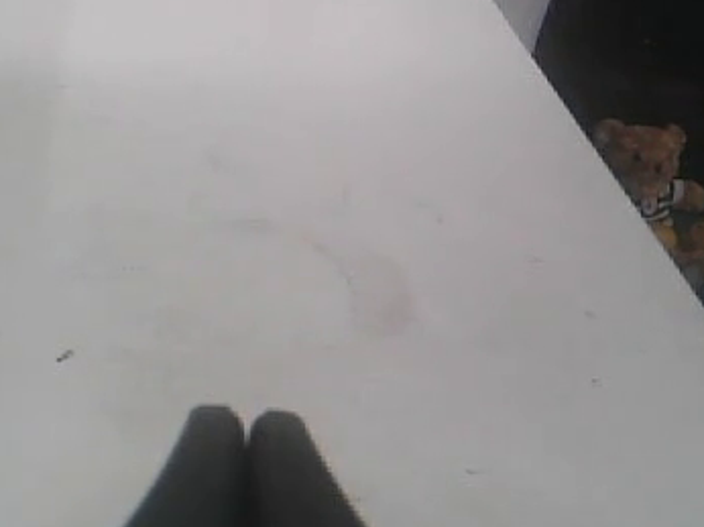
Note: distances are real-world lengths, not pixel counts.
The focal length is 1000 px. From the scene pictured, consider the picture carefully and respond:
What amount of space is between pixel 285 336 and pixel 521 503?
0.328 ft

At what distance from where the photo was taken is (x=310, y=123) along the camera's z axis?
1.641 feet

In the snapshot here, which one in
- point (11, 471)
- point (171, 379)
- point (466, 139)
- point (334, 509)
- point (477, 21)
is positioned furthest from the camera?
point (477, 21)

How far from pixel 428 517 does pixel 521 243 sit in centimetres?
16.6

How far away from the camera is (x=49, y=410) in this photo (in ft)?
1.050

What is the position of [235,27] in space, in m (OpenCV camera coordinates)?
(-0.067, -0.136, 0.570)

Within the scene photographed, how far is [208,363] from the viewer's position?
13.85 inches

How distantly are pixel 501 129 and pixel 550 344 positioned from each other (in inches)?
6.58

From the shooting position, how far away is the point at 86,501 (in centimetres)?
29.7

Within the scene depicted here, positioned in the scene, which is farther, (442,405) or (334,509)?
(442,405)

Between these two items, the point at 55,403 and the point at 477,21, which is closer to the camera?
the point at 55,403

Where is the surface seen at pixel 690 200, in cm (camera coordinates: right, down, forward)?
(53.8, -10.3, 167.6)

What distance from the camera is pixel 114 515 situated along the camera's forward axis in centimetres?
29.5

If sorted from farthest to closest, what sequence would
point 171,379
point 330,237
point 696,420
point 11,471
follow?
point 330,237 → point 696,420 → point 171,379 → point 11,471

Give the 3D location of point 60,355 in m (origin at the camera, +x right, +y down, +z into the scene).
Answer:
(-0.101, 0.032, 0.340)

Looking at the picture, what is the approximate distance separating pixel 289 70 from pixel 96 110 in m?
0.119

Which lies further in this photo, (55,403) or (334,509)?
(55,403)

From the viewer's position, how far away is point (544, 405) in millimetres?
371

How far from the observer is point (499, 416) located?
362 mm

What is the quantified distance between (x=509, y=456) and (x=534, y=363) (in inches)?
2.04

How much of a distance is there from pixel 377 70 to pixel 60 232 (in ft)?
0.771

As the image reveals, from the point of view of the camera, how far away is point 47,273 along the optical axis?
0.371 m

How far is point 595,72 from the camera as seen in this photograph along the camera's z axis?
6.998ft
